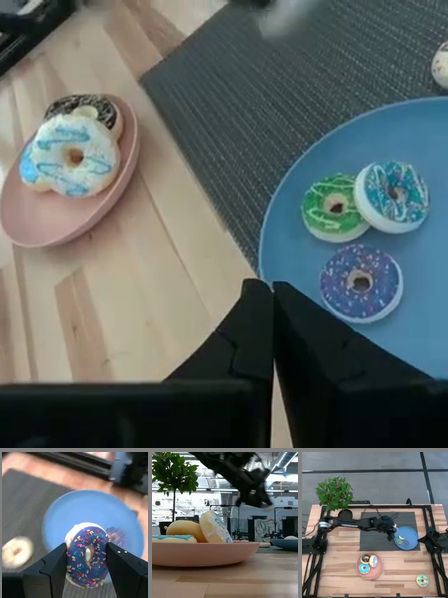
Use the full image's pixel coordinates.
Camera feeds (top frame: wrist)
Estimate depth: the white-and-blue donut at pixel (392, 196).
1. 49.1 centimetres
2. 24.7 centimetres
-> 2
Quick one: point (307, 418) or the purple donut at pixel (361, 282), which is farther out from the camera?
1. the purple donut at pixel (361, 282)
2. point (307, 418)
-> 1
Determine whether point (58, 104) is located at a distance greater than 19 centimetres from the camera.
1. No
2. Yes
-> 2
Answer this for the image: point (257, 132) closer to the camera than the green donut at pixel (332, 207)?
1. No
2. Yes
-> 1
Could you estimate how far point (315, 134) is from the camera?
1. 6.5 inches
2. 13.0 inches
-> 2
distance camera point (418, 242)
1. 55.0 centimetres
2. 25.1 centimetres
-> 2
